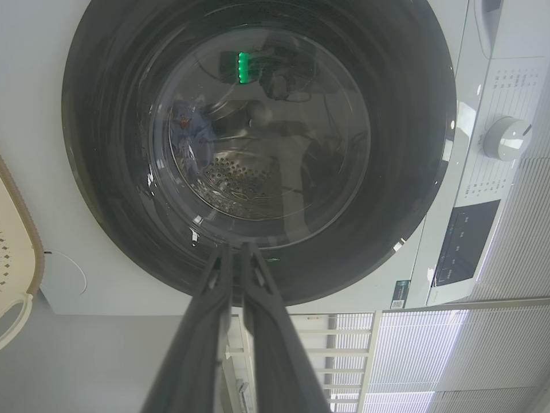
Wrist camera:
> What's the length of the vector from the surface at column 162, row 172 to the surface at column 26, row 285 in inches? Reply in plain English.
Measured point to point, the surface at column 162, row 172 and the surface at column 26, row 285 are 9.8 inches apart.
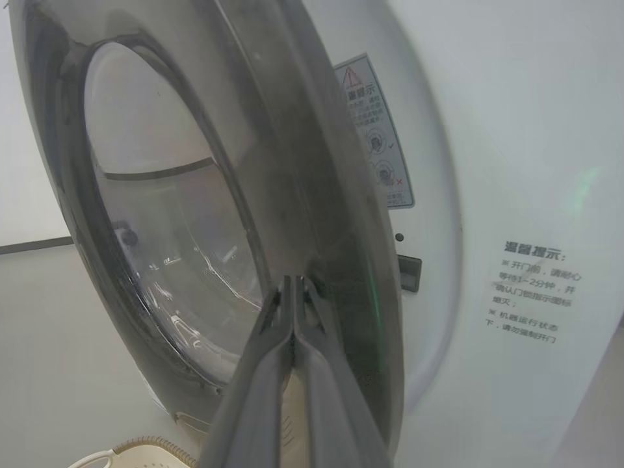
> What's the length of the vector from the surface at column 471, row 190 to the surface at column 368, row 107 in inches? Reply in plain English.
Measured point to point, the surface at column 471, row 190 and the surface at column 368, row 107 are 2.6 inches apart.
